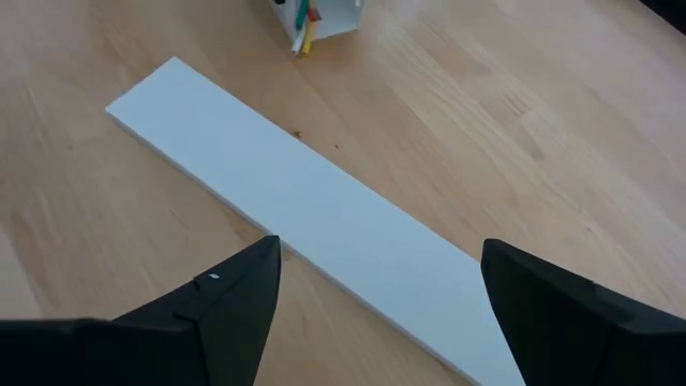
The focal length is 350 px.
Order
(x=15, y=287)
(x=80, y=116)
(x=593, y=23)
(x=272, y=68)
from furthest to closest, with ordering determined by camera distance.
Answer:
(x=593, y=23) > (x=272, y=68) > (x=80, y=116) > (x=15, y=287)

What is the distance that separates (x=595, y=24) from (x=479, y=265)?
0.25 m

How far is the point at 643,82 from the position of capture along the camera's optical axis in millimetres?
264

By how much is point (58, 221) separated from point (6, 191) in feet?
0.10

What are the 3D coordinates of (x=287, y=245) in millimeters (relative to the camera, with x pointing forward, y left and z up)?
(179, 31, -26)

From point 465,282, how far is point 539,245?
0.170 ft

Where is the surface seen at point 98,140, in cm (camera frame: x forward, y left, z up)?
(19.2, 13.9, 3.0)

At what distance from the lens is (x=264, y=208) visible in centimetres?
18.7

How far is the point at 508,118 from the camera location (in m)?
0.23

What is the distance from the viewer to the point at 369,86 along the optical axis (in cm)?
23.4

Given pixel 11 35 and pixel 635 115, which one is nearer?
pixel 11 35

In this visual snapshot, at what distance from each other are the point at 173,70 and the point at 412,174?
0.16m

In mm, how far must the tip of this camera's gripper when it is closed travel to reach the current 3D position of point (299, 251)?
79

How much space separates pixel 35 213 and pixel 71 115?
0.06m

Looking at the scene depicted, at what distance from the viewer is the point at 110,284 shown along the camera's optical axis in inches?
6.40

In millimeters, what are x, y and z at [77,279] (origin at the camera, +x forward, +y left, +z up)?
(162, 127, -40)

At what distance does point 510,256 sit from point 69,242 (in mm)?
195

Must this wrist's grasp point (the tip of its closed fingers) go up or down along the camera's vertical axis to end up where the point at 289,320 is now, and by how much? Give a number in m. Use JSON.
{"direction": "down", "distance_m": 0.041}

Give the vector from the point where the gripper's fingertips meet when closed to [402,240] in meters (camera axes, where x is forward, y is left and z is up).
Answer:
(0.078, -0.019, -0.006)

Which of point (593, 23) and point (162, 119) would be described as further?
point (593, 23)

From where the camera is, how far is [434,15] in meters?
0.27

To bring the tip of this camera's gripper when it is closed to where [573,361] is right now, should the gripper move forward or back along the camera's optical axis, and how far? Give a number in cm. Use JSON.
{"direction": "back", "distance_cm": 4.2}

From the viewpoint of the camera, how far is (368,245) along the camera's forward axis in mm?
184

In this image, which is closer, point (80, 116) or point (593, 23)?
point (80, 116)

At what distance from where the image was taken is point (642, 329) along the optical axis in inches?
2.17

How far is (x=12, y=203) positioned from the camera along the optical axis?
0.17 meters

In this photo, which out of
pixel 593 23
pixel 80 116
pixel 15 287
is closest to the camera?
pixel 15 287
